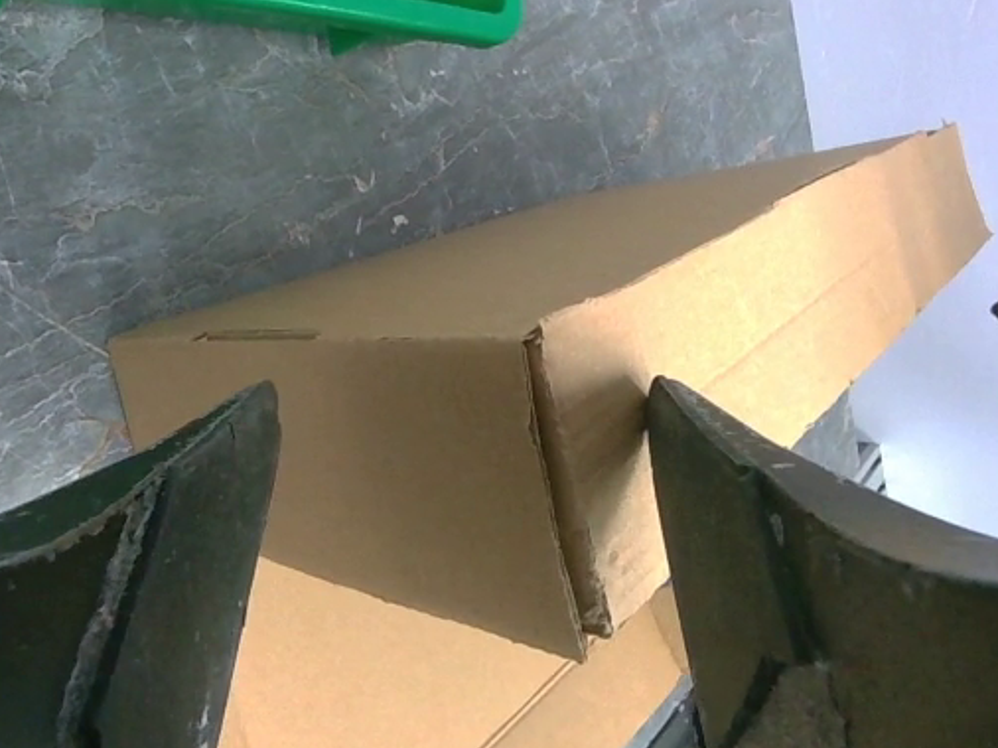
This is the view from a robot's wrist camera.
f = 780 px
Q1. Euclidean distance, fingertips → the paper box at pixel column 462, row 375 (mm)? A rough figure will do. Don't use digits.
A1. Fourteen millimetres

